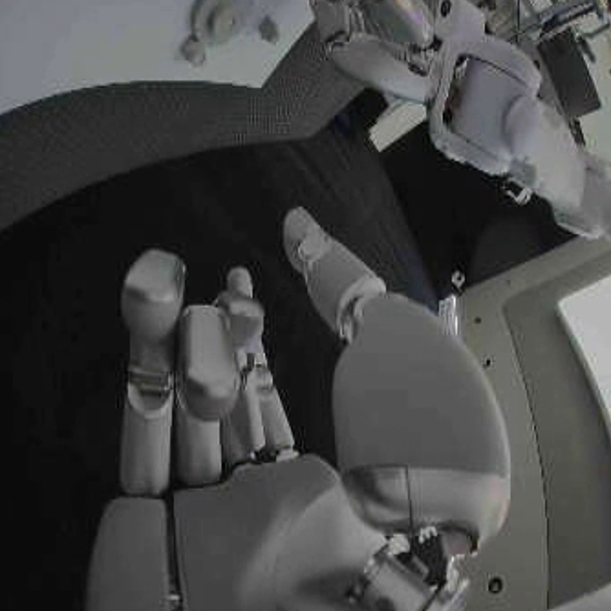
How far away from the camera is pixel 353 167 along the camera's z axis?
1.744 metres

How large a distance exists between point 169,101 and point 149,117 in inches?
1.08

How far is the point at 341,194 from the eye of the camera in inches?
59.95

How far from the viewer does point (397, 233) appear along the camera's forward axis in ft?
7.391

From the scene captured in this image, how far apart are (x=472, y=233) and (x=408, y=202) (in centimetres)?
78.6

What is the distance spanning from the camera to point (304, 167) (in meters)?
1.244

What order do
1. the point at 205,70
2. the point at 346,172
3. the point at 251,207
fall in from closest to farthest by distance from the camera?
the point at 205,70
the point at 251,207
the point at 346,172

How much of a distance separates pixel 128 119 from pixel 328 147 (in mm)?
1504

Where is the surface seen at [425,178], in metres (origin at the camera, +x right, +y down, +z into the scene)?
(1.277, -1.089, 2.323)

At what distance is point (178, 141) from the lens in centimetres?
29.8

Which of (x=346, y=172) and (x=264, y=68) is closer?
(x=264, y=68)

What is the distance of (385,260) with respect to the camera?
191.5cm

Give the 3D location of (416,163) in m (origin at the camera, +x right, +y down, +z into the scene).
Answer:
(1.165, -1.197, 2.287)

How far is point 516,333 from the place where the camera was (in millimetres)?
1729

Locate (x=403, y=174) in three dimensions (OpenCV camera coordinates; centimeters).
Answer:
(105.1, -112.6, 238.9)

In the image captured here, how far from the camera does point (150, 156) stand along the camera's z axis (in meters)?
0.275

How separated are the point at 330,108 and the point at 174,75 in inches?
19.77

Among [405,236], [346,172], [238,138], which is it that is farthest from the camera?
[405,236]

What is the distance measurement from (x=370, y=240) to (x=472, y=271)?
1.670 m

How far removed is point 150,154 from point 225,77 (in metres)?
0.129

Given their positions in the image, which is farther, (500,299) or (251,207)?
(500,299)

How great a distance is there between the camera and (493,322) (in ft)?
6.584
